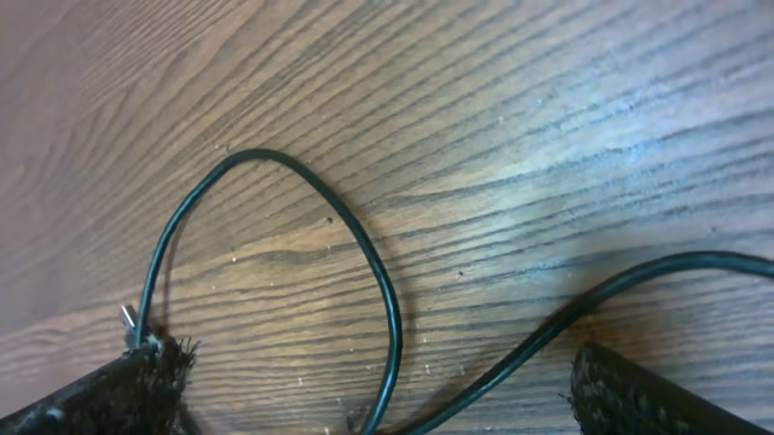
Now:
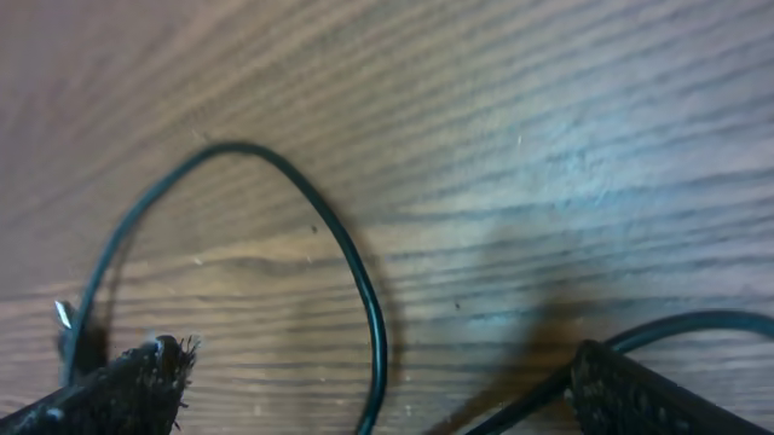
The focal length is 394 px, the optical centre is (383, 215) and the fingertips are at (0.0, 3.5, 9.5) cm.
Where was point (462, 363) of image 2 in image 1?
[470, 322]
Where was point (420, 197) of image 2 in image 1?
[418, 180]
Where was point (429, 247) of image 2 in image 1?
[432, 223]
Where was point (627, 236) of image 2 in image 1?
[604, 195]
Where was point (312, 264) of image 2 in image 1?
[332, 250]
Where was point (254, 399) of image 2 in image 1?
[296, 372]
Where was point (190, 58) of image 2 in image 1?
[203, 78]
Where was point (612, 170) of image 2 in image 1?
[587, 137]
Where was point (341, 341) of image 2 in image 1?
[364, 314]
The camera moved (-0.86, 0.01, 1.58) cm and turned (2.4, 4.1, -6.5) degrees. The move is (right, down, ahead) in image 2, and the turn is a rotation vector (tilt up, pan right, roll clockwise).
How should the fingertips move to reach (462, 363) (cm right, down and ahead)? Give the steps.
Match in image 1: (470, 322)
Lens distortion: small
Corrected for the turn = (470, 322) rotated by (-2.4, -4.1, 6.5) degrees = (428, 346)
Parallax in x = 428 − 462 = -34 px
Pixels from centre = 428 − 383 = 45 px
Depth = (focal length × move right − pixels from centre × move ahead) / parallax = (394 × (-0.86) − 45 × 1.58) / (-34) = (-338.84 − 71.1) / (-34) = -409.94 / (-34) = 12.1 cm
Right of the camera = (x − centre x) × depth / focal length = (462 − 383) × 12.1 / 394 = 2.4 cm
Down from the camera = (y − centre y) × depth / focal length = (363 − 215) × 12.1 / 394 = 4.5 cm
From the fingertips = (right, down, depth) − fingertips = (2.4, 4.5, 12.1) − (0.0, 3.5, 9.5) = (2.4, 1.0, 2.6) cm
Between the fingers? no
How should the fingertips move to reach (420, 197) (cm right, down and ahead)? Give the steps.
Match in image 1: (418, 180)
Lens distortion: small
Corrected for the turn = (418, 180) rotated by (-2.4, -4.1, 6.5) degrees = (392, 199)
Parallax in x = 392 − 420 = -28 px
Pixels from centre = 392 − 383 = 9 px
Depth = (focal length × move right − pixels from centre × move ahead) / parallax = (394 × (-0.86) − 9 × 1.58) / (-28) = (-338.84 − 14.22) / (-28) = -353.06 / (-28) = 12.6 cm
Right of the camera = (x − centre x) × depth / focal length = (420 − 383) × 12.6 / 394 = 1.2 cm
Down from the camera = (y − centre y) × depth / focal length = (197 − 215) × 12.6 / 394 = -0.6 cm
From the fingertips = (right, down, depth) − fingertips = (1.2, -0.6, 12.6) − (0.0, 3.5, 9.5) = (1.2, -4.1, 3.1) cm
Between the fingers? no
